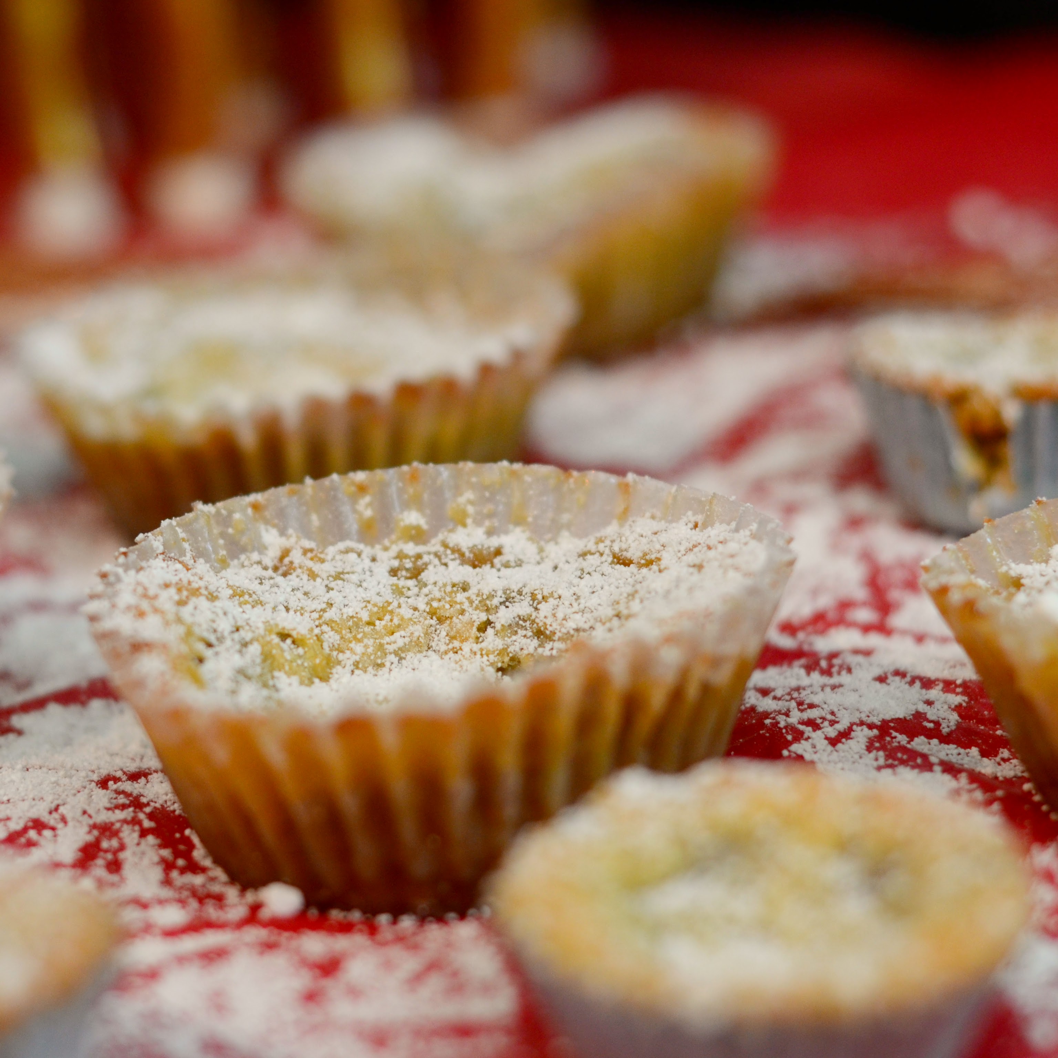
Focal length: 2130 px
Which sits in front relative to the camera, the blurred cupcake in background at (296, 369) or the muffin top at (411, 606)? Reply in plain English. The muffin top is closest.
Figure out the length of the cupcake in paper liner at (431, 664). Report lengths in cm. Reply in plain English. Approximately 6.0 cm.
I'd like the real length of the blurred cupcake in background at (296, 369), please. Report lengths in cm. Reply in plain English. Maybe 6.8 cm.
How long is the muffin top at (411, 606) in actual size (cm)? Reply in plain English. Estimated 6.5 cm.
